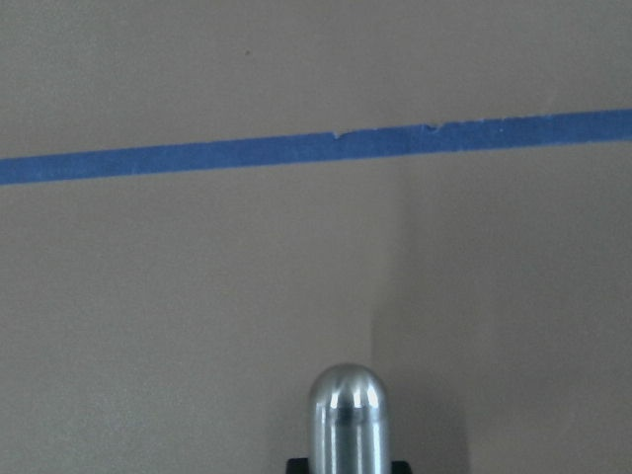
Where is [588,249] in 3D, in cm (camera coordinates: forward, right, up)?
(15.3, 9.1, -0.3)

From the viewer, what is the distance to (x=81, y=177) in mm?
175

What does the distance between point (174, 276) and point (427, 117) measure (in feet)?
0.355

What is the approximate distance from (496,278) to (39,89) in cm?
18.1

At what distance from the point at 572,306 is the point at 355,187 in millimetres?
84

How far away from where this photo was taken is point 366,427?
0.141 meters

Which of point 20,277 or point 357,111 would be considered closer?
point 357,111

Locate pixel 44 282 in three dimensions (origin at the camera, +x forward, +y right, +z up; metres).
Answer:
(0.182, -0.108, -0.017)

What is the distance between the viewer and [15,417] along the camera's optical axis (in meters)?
0.190

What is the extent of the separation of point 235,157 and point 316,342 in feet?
0.241

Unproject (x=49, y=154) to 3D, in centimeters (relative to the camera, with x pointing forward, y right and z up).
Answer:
(17.5, -10.2, 3.3)

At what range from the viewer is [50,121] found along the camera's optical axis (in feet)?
0.571

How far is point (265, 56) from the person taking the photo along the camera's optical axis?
16.1 cm

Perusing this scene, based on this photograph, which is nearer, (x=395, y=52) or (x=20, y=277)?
(x=395, y=52)

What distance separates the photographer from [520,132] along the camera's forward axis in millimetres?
152

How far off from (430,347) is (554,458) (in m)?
0.059

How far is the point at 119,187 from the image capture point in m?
0.173

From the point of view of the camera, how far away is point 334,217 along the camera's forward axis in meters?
0.163

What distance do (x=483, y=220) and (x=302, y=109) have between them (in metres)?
0.073

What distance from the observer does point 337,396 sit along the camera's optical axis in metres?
0.144
